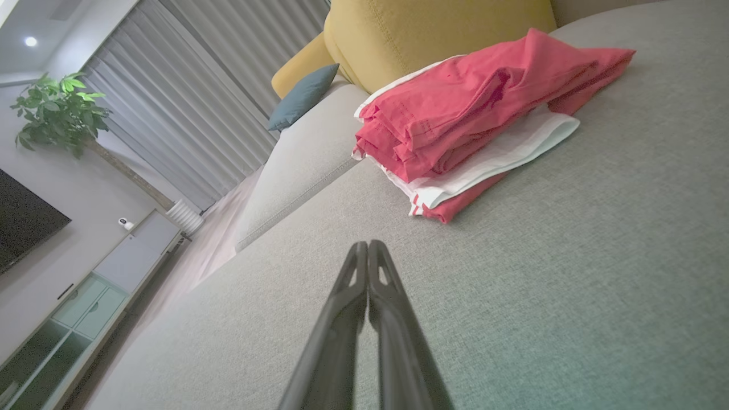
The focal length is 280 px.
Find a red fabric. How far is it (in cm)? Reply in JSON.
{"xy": [434, 120], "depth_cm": 20.5}
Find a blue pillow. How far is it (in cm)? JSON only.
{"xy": [310, 89], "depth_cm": 162.7}
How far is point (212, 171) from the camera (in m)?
3.797
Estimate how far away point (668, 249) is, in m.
0.130
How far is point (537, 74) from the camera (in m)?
0.184
